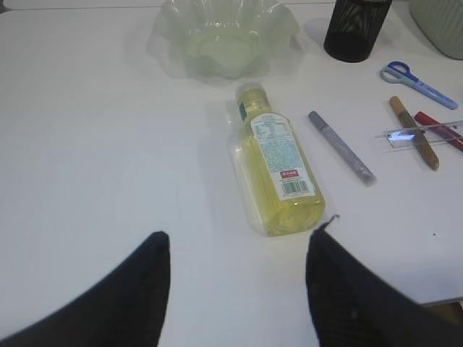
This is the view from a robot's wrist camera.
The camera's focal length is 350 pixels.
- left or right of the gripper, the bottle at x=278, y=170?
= right
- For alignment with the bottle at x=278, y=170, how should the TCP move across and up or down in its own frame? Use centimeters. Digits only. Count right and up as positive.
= 4.4, -6.7
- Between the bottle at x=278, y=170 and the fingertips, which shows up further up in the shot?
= the bottle at x=278, y=170
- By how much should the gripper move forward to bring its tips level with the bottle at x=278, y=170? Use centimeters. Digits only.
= 23.7
